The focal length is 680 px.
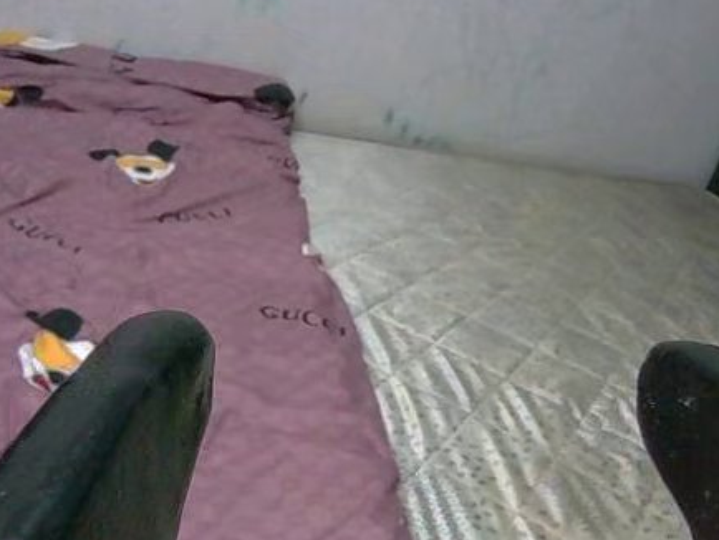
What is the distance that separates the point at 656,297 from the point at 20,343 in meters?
0.90

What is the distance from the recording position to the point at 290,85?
1.38 metres

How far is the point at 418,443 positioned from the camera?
64.1 cm

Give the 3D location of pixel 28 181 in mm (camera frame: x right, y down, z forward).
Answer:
(-423, -112, 889)

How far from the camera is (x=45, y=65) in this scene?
1.18 meters

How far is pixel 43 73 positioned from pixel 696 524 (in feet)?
4.11

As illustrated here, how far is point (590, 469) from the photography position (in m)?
0.66

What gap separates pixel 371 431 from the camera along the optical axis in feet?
2.00

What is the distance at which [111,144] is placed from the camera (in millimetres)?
1036

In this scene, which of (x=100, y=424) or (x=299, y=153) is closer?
(x=100, y=424)

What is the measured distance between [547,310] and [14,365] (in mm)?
664

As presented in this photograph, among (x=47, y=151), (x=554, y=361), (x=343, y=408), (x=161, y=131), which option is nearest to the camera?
(x=343, y=408)

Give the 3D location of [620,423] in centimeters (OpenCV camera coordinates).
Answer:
(29.3, 17.3, 73.7)

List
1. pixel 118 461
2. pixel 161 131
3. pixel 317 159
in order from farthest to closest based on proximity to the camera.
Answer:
pixel 317 159 → pixel 161 131 → pixel 118 461

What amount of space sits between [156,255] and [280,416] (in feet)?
0.99

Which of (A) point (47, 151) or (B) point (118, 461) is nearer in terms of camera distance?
(B) point (118, 461)

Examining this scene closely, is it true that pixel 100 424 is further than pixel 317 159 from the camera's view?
No

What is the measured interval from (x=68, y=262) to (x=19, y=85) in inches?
19.61

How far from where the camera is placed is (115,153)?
1011 mm

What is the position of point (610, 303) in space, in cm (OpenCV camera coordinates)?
(38.0, 5.2, 100.7)

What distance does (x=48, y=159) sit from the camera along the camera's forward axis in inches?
37.43

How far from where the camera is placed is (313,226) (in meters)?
1.02

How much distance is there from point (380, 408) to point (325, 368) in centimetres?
6.8
